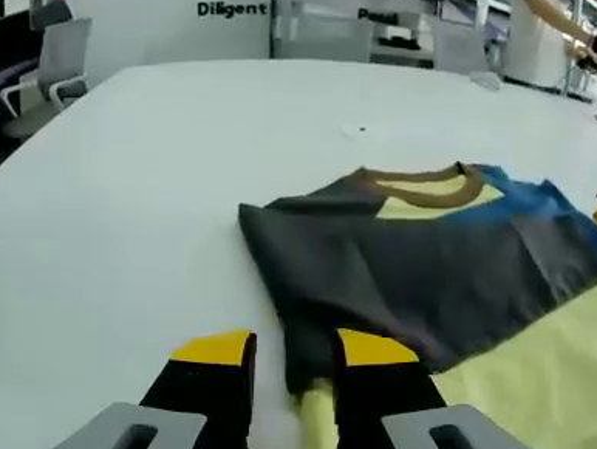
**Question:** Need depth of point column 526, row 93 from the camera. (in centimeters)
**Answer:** 92.2 centimeters, roughly.

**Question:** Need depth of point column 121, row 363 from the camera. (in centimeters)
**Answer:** 13.6 centimeters, roughly.

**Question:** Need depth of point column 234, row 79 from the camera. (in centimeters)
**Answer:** 62.3 centimeters, roughly.

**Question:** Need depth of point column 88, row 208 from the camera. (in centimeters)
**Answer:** 23.5 centimeters, roughly.

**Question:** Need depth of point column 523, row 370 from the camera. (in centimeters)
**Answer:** 13.7 centimeters, roughly.

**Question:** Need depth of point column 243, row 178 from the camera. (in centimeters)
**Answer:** 28.9 centimeters, roughly.

